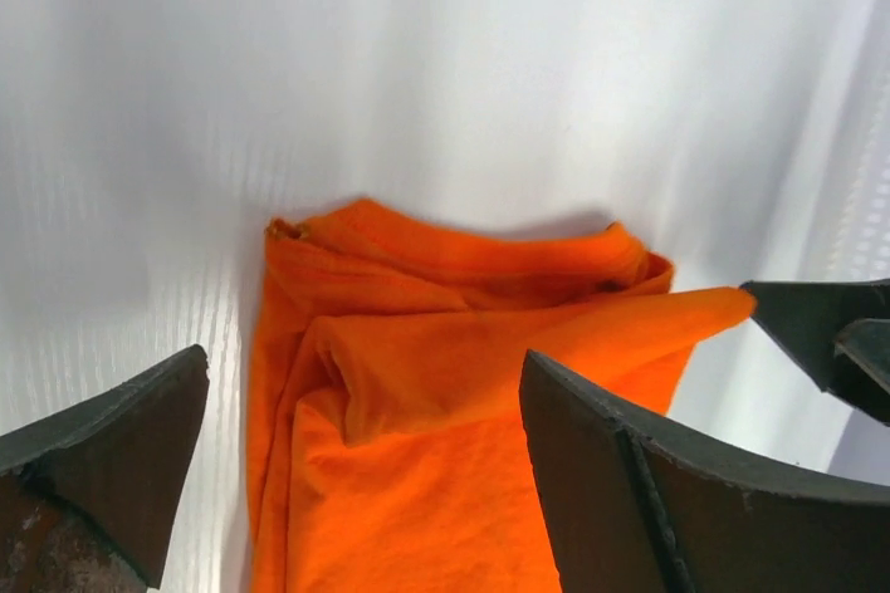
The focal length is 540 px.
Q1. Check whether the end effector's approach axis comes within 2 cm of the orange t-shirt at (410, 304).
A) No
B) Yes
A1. A

